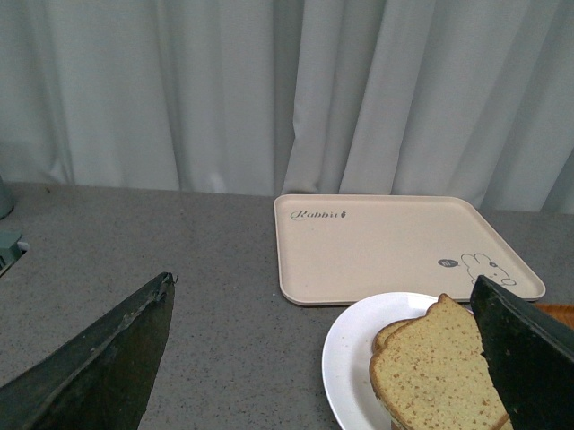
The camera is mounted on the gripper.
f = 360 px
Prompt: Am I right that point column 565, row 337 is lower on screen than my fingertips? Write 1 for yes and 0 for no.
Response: 1

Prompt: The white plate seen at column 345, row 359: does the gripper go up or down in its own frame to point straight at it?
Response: down

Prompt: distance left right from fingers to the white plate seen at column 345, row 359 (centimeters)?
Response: right by 5.2

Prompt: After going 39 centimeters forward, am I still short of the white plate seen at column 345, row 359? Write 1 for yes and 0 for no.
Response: 0

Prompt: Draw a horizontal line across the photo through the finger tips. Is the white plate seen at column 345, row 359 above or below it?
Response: below

